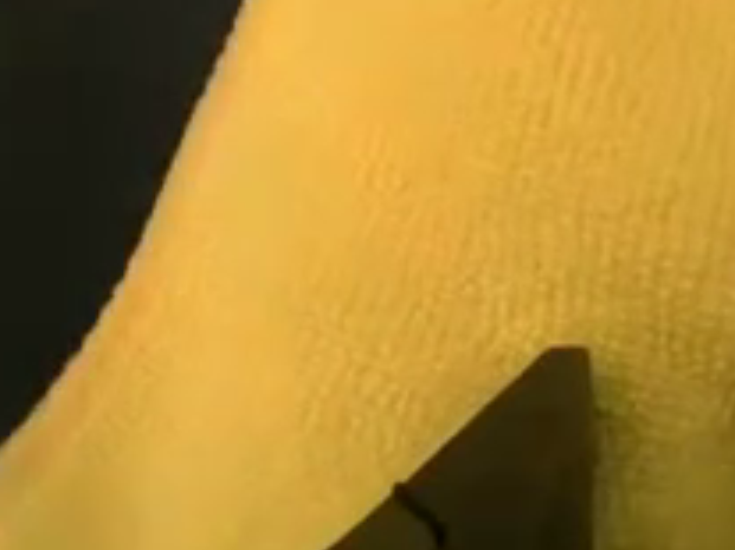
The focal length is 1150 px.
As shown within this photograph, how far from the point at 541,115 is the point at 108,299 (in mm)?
52

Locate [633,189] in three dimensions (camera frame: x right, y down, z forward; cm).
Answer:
(2.7, -0.9, 11.5)

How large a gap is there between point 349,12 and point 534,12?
0.074 ft

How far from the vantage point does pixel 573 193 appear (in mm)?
118

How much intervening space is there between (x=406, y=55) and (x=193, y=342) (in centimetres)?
3.9

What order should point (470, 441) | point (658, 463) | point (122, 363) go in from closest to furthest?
point (470, 441) → point (658, 463) → point (122, 363)

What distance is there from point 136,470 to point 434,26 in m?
0.058

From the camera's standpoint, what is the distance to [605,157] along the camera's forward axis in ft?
0.385

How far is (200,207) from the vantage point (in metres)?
0.135

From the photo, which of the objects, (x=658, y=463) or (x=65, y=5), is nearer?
(x=658, y=463)

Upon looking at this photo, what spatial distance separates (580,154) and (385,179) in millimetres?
22

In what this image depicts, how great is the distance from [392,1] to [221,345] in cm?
4.3

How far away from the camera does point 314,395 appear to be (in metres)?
0.123

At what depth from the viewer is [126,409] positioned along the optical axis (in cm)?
13.0

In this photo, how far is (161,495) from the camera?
127 mm

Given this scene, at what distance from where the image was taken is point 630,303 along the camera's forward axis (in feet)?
0.367

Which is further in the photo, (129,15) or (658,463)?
(129,15)

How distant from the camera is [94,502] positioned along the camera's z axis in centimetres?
12.9

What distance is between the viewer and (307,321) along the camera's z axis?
12.6 cm

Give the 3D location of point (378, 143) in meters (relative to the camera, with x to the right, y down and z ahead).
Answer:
(0.002, -0.015, 0.128)

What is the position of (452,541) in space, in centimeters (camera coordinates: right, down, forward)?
(0.5, 1.6, 6.9)

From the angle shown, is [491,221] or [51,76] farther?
[51,76]

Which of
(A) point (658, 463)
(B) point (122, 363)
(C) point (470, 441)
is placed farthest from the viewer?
(B) point (122, 363)
